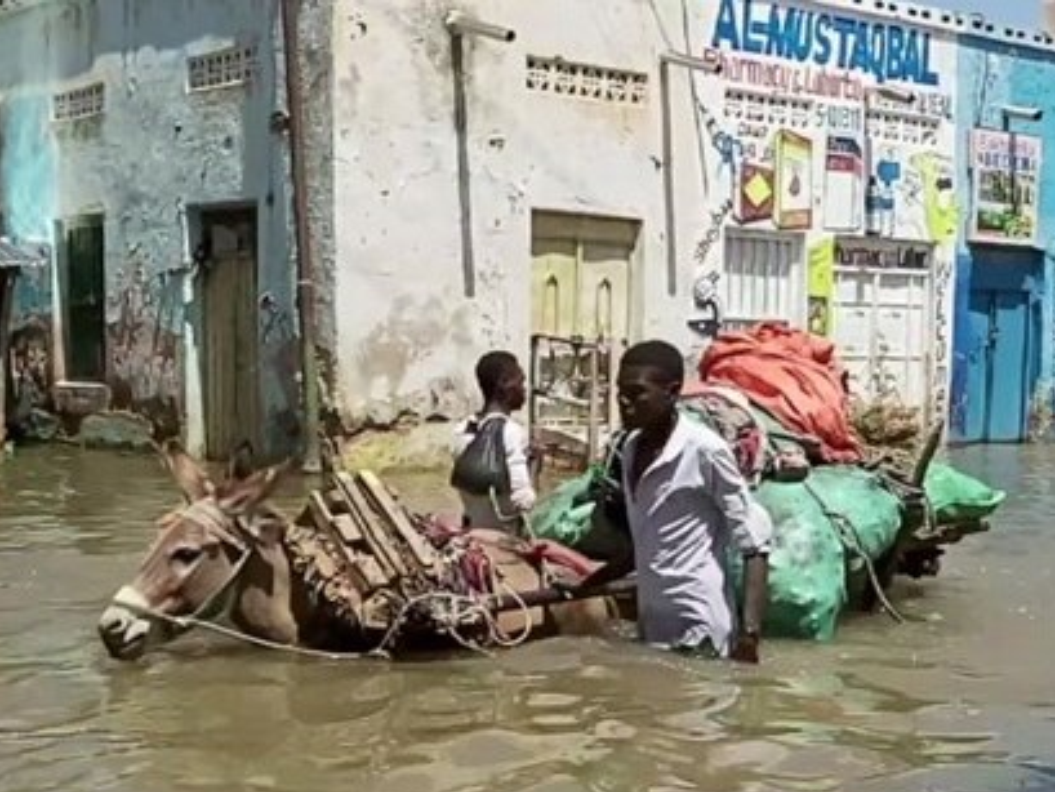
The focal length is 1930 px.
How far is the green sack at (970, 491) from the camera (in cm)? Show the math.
Endpoints: (924, 494), (1006, 494)
Physical size ≈ 37.8 cm
Apparent size = 1006 - 924 = 82 px
Distance from the camera = focal length · physical size / apparent size = 1930 · 37.8 / 82 = 889.7 cm
